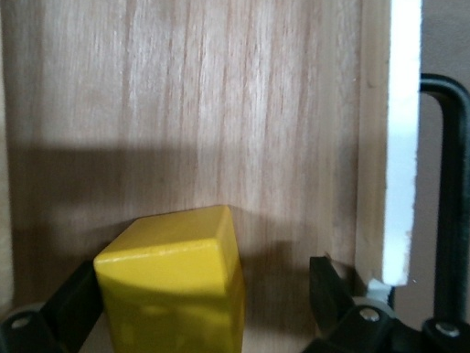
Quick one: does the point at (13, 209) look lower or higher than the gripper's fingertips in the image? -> The point at (13, 209) is higher in the image.
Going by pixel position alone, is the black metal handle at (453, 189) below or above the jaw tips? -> The black metal handle at (453, 189) appears above the jaw tips in the picture.
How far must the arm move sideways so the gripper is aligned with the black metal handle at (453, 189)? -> 9.6 centimeters to the right, roughly.
